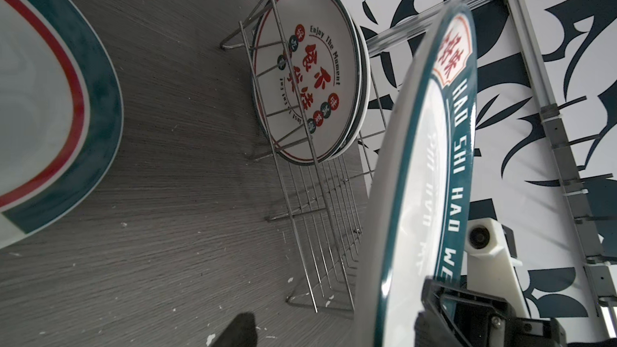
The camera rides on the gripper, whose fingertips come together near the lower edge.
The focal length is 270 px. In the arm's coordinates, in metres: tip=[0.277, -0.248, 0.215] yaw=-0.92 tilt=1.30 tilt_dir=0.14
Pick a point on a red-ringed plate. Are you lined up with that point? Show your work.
Red-ringed plate: pixel (17, 109)
Spot straight below the gripper: (62, 340)
Offset right in the picture: about -0.076 m
Offset up in the picture: about 0.126 m
Picture right, in the arm's axes = (cos(yaw), sin(yaw)) = (cos(-0.92), sin(-0.92)) = (0.606, -0.796)
Picture up, in the arm's axes = (-sin(yaw), cos(yaw)) = (0.796, 0.606)
Move = offset right * picture right + offset up * picture up = -0.076 * (0.606, -0.796) + 0.126 * (0.796, 0.606) = (0.054, 0.137) m
New position = tip + move = (0.277, -0.248) + (0.054, 0.137) = (0.331, -0.111) m
Length of the move = sqrt(0.054^2 + 0.137^2) = 0.147 m
Lined up (within 0.02 m)? 0.147 >= 0.02, so no
